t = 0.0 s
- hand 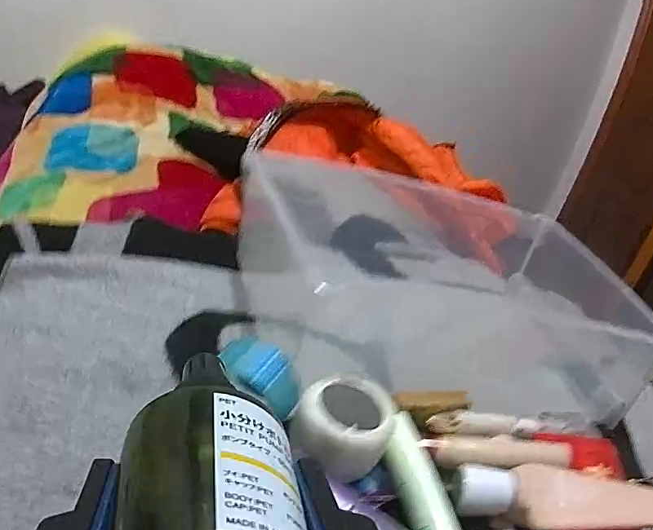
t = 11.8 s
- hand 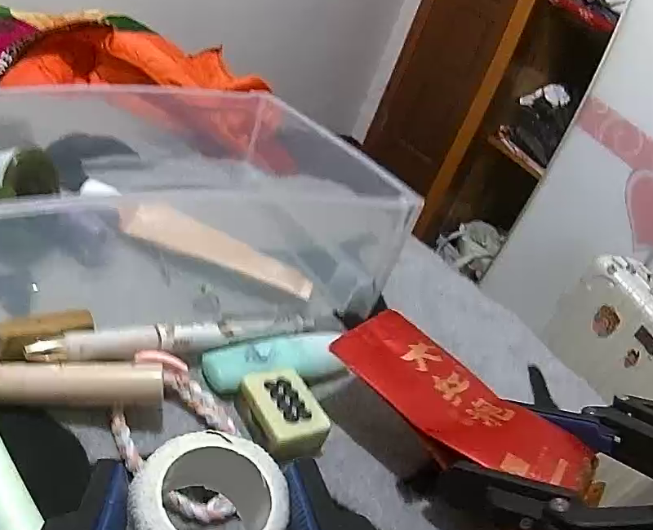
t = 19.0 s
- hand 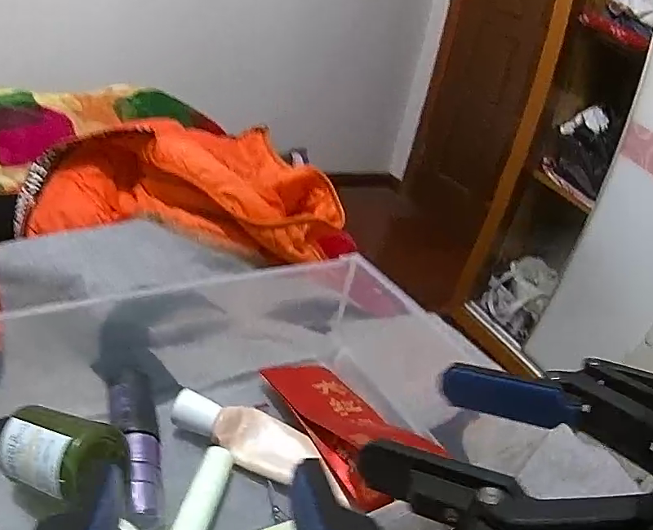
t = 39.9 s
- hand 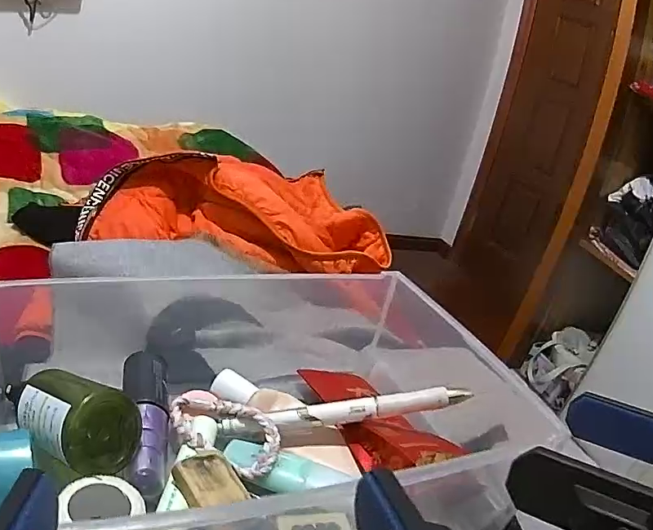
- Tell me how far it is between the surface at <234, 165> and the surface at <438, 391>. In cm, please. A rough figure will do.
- 41 cm or so.
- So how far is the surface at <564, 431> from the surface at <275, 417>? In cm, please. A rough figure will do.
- I'd say 15 cm.
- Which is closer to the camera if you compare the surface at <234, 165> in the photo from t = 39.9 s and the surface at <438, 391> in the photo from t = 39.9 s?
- Closer: the surface at <438, 391> in the photo from t = 39.9 s
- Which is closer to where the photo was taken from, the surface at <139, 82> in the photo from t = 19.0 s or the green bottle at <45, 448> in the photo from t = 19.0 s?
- The green bottle at <45, 448> in the photo from t = 19.0 s, it seems.
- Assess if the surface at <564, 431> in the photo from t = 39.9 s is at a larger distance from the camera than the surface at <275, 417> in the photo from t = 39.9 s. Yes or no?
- no
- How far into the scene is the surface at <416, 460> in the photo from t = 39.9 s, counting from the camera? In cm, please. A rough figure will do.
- The surface at <416, 460> in the photo from t = 39.9 s sits about 22 cm away.
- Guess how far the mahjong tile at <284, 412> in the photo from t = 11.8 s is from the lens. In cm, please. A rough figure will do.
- Roughly 18 cm.
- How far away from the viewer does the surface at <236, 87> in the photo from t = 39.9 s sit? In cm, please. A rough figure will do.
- It's roughly 176 cm from the lens.
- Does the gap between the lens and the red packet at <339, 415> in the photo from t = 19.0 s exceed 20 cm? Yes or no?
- yes
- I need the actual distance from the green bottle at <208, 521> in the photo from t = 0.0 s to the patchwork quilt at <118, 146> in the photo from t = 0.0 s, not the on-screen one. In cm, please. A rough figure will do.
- I get 67 cm.
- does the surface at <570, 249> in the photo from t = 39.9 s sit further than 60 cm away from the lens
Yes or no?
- yes
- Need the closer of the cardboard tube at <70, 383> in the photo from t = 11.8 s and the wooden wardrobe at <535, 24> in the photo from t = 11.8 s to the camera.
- The cardboard tube is nearer.
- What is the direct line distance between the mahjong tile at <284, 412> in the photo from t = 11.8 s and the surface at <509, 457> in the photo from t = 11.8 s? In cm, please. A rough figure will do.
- Looks like 9 cm.
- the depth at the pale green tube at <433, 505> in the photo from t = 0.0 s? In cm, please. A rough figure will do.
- About 17 cm.
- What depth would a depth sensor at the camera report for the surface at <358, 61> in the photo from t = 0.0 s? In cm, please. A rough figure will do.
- Maybe 183 cm.
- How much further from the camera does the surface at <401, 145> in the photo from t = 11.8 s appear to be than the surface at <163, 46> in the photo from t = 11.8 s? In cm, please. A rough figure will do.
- It's 188 cm deeper.
